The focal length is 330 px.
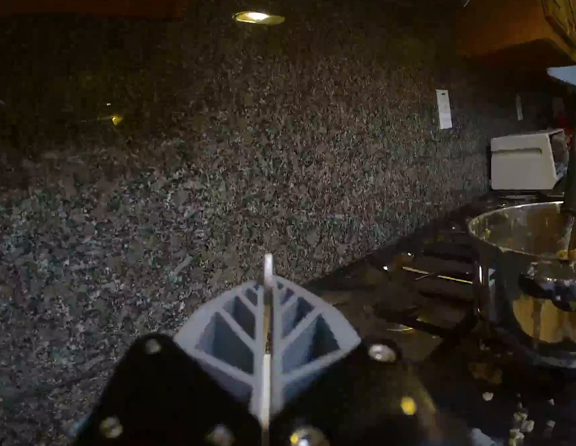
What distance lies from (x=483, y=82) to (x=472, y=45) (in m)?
0.230

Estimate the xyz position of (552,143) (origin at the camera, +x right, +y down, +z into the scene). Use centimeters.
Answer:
(90.5, -25.7, 100.7)

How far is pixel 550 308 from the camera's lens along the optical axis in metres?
0.250

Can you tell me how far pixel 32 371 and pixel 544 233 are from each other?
2.064 ft

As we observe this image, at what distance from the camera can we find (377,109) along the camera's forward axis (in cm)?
70.6

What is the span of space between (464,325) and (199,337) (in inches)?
14.11

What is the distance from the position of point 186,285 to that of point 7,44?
381 mm

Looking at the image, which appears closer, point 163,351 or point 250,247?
point 163,351

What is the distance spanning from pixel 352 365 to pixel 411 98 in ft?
2.774

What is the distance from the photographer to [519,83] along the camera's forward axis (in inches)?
55.18

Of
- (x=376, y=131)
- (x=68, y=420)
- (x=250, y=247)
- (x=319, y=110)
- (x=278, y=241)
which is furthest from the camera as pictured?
(x=376, y=131)

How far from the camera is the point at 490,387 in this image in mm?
265

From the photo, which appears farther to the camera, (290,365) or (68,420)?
(68,420)

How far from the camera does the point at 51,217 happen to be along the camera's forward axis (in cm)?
34.4

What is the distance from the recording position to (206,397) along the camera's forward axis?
66 millimetres

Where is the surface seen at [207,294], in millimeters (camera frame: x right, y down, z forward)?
(-118, 108, 482)

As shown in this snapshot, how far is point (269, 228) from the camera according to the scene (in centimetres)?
54.5

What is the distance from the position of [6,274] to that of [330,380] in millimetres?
409

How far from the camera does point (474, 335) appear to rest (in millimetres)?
337

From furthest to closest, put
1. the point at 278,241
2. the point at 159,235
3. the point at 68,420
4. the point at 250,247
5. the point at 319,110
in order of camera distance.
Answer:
the point at 319,110 → the point at 278,241 → the point at 250,247 → the point at 159,235 → the point at 68,420

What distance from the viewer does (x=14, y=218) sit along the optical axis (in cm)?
31.8

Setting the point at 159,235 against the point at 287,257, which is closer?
the point at 159,235

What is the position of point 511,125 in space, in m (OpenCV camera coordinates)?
(0.964, -0.404, 1.305)
